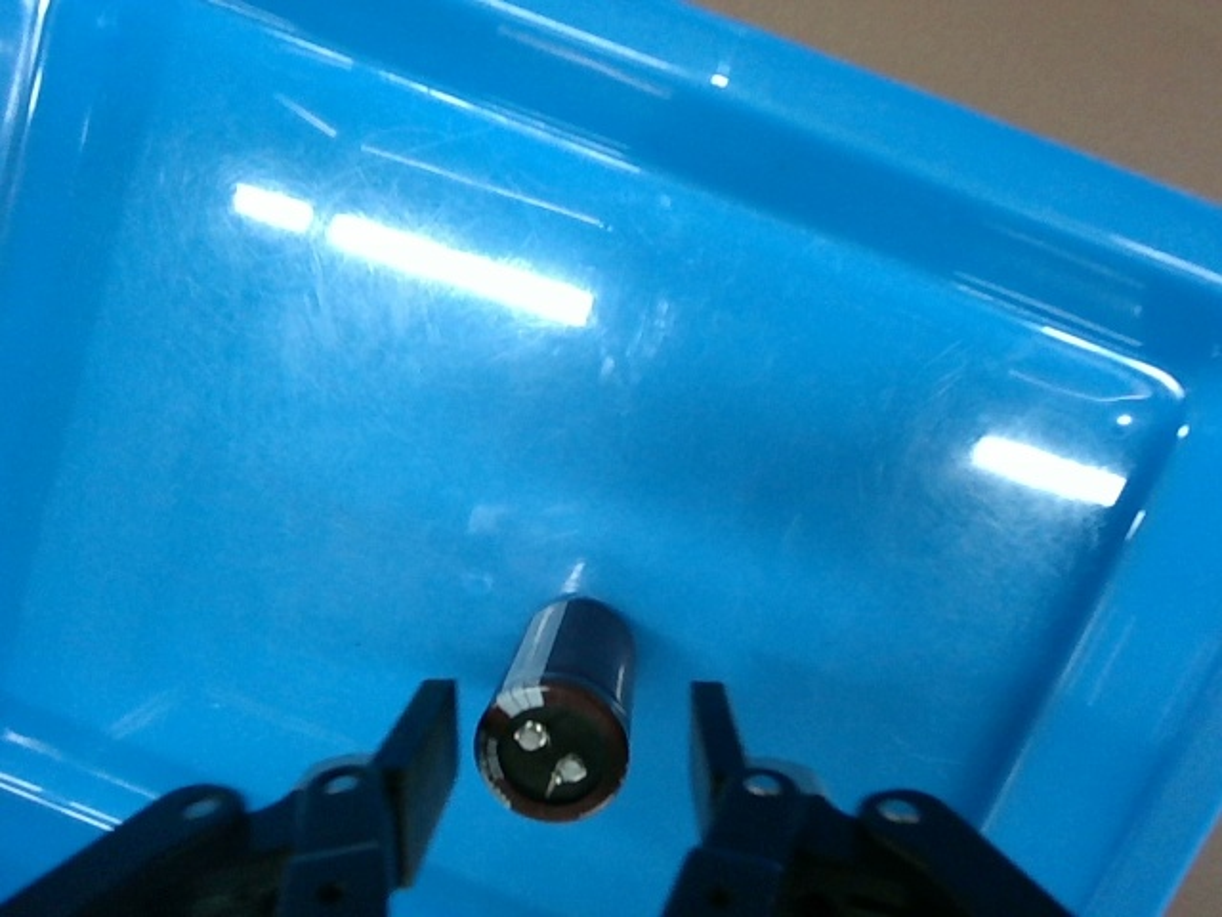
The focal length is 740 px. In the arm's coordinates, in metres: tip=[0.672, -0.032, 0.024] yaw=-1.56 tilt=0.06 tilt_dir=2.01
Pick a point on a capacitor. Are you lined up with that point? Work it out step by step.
Capacitor: at (556, 709)
Going straight down, the gripper lands at: (570, 746)
Offset right in the picture ~ 0.001 m
Offset up in the picture ~ 0.021 m
Picture right, in the arm's axes = (cos(yaw), sin(yaw)) = (cos(-1.56), sin(-1.56)) = (0.011, -1.000)
Picture up, in the arm's axes = (-sin(yaw), cos(yaw)) = (1.000, 0.011)
Move = offset right * picture right + offset up * picture up = 0.001 * (0.011, -1.000) + 0.021 * (1.000, 0.011) = (0.021, -0.001) m
New position = tip + move = (0.672, -0.032) + (0.021, -0.001) = (0.693, -0.033) m
Length of the move = sqrt(0.021**2 + (-0.001)**2) = 0.021 m
Lined up (within 0.02 m)? 0.021 >= 0.02, so no
